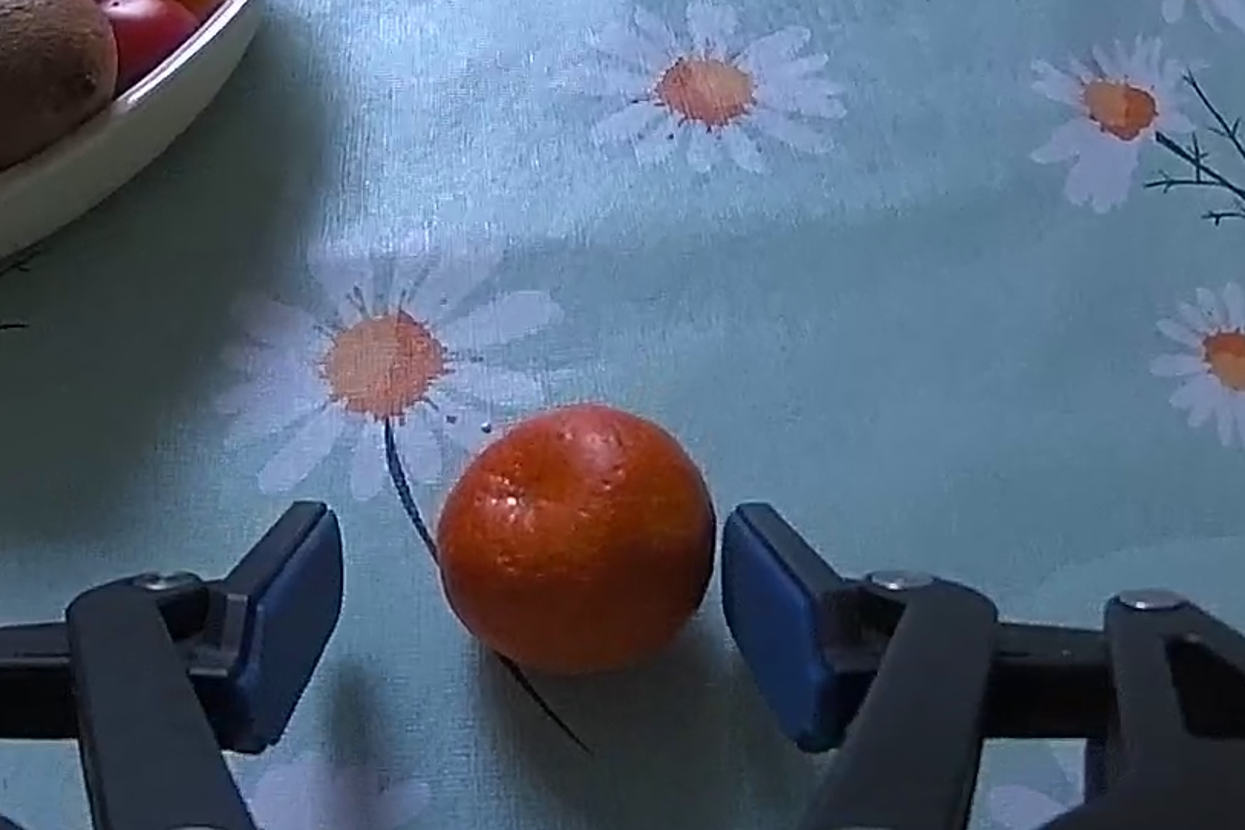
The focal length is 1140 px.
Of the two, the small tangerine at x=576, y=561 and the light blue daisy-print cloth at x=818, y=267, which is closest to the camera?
The small tangerine
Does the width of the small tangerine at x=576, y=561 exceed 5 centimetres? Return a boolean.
False
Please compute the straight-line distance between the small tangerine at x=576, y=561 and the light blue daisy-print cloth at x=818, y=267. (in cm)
9.3 centimetres
